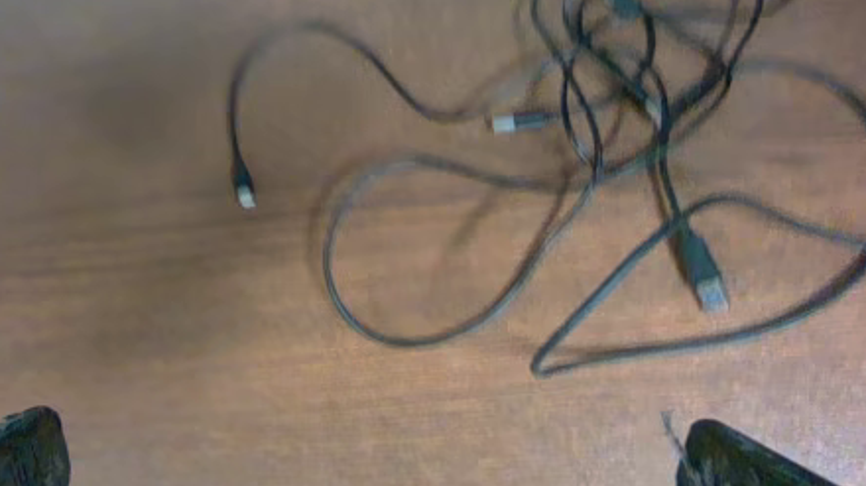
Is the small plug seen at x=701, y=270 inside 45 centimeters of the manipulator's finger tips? Yes.
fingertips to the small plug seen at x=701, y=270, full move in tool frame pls Right: 16.0 centimeters; down: 8.7 centimeters; forward: 20.6 centimeters.
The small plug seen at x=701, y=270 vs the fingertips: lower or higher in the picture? Higher.
